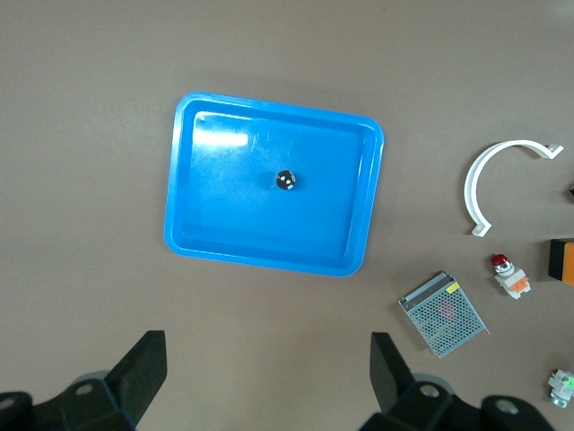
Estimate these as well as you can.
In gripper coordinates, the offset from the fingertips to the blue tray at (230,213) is 9.3 cm left, 3.5 cm up and 43.6 cm forward.
